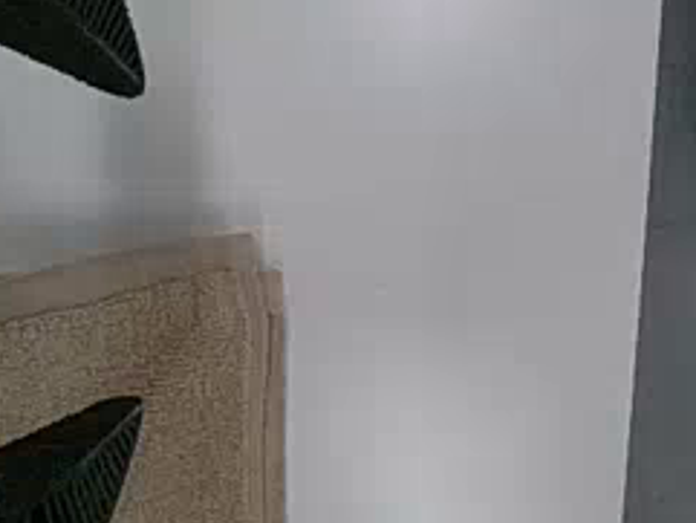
- Distance of the point at (x=180, y=518) relative to the point at (x=93, y=93)?
A: 3.8 inches
B: 6.6 inches
- B
- Along the viewing direction, how far away is the point at (x=561, y=397)?
A: 14.2 inches
B: 21.8 inches
- A
- I'd like the distance from the camera to the point at (x=616, y=463).
A: 7.3 inches
B: 15.4 inches
- B
- Please give distance of the point at (x=558, y=79) from the point at (x=62, y=218).
A: 17.0 inches
B: 29.9 inches
C: 9.7 inches
- C
